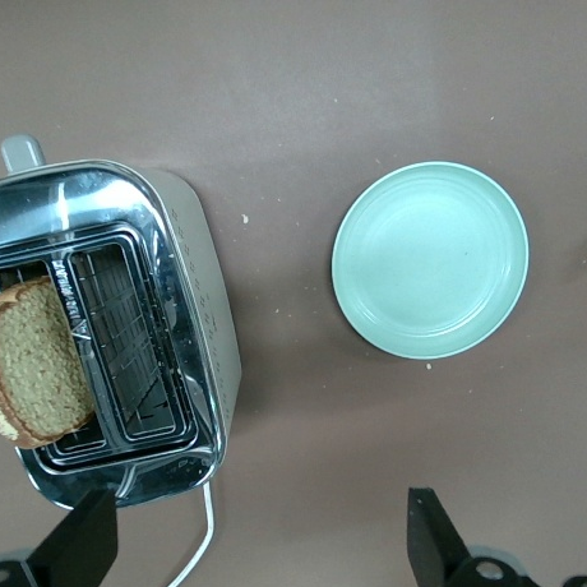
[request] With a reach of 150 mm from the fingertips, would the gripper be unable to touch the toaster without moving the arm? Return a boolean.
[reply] true
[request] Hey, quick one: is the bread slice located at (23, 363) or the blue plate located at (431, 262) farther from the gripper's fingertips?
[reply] the blue plate
